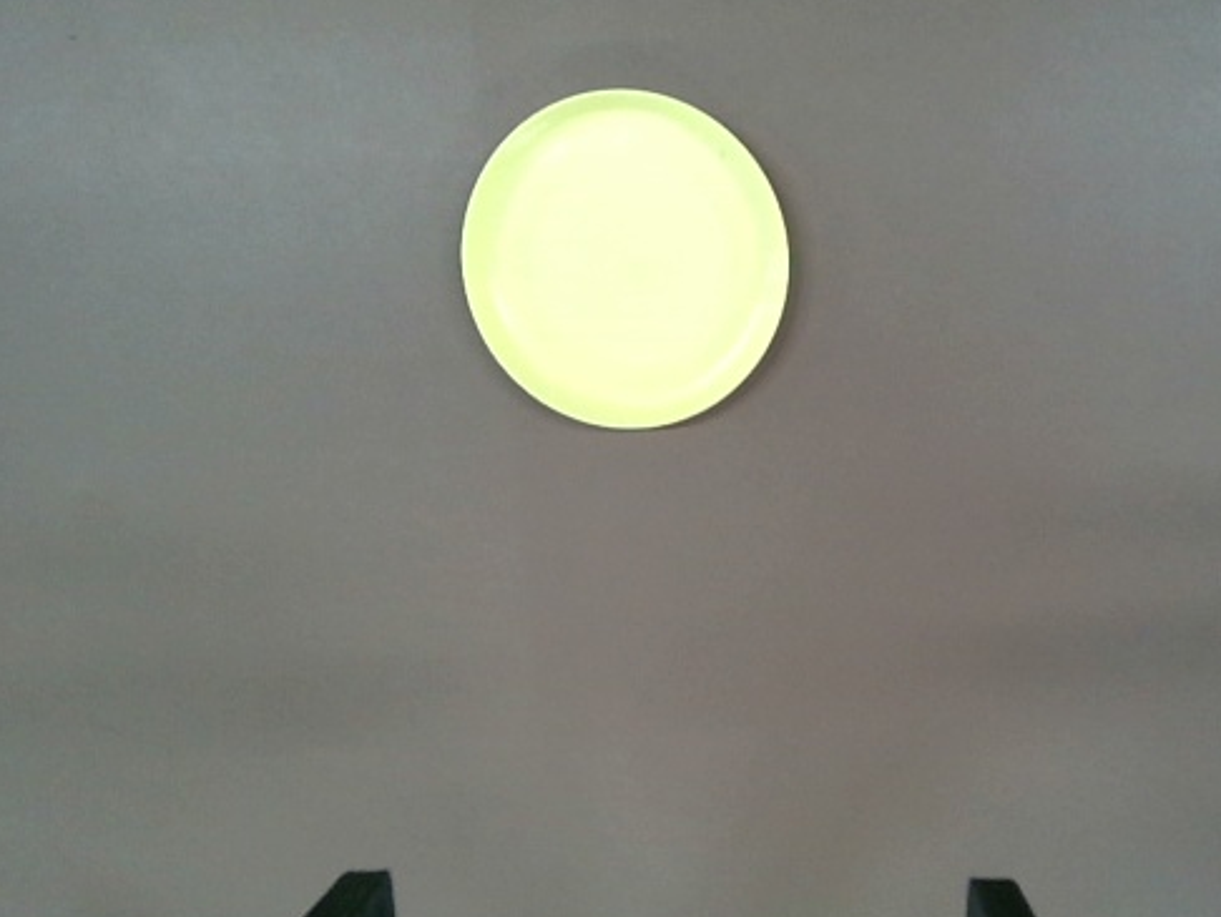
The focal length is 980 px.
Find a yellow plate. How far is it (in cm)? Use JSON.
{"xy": [624, 249], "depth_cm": 56.0}
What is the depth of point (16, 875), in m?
0.688
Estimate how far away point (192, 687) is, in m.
0.644
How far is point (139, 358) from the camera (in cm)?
58.2
